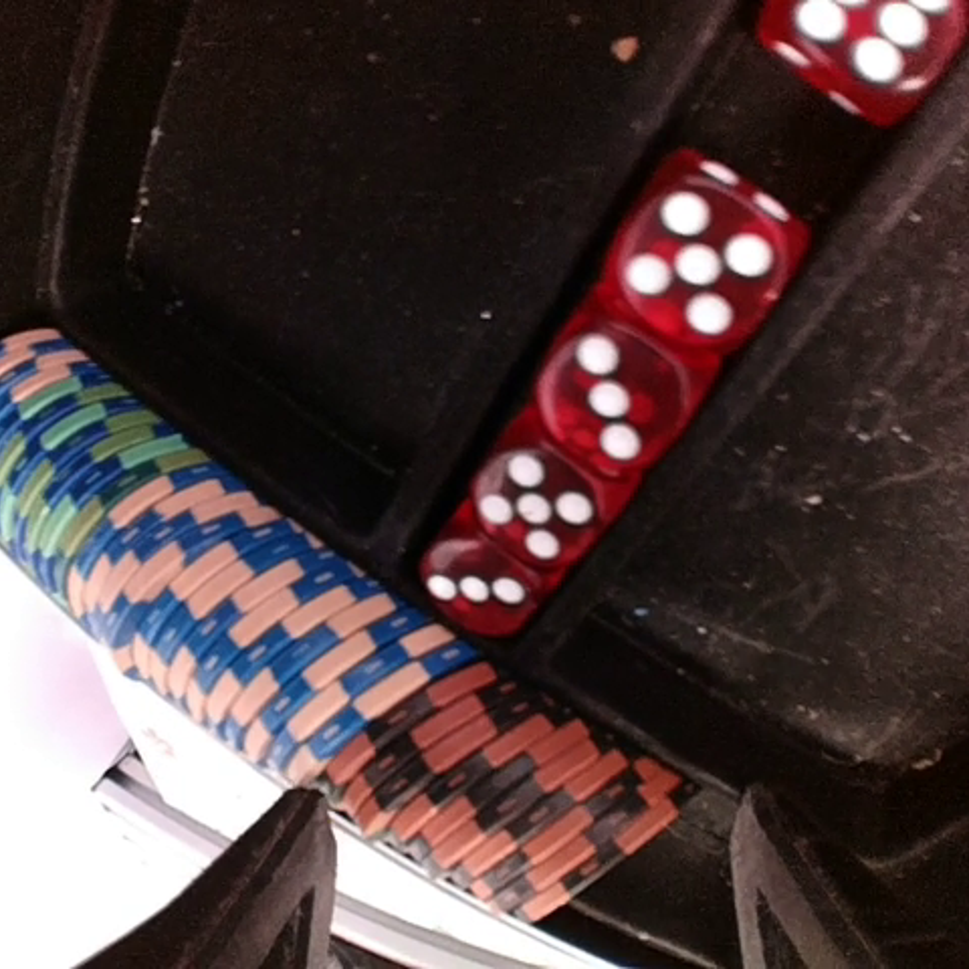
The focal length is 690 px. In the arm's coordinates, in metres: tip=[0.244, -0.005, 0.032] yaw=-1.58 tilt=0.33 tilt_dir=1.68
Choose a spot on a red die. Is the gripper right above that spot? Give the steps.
Red die: at (705, 257)
Going straight down, the gripper lands at: (533, 823)
Offset right in the picture: about 0.014 m
Offset up in the picture: about 0.079 m
Picture right, in the arm's axes = (cos(yaw), sin(yaw)) = (cos(-1.58), sin(-1.58)) = (-0.009, -1.000)
Picture up, in the arm's axes = (-sin(yaw), cos(yaw)) = (1.000, -0.009)
Move = offset right * picture right + offset up * picture up = 0.014 * (-0.009, -1.000) + 0.079 * (1.000, -0.009) = (0.079, -0.015) m
Goal = tip + move = (0.244, -0.005) + (0.079, -0.015) = (0.323, -0.020) m
Distance to move = sqrt(0.079^2 + (-0.015)^2) = 0.080 m
Lined up (within 0.02 m)? 0.080 >= 0.02, so no
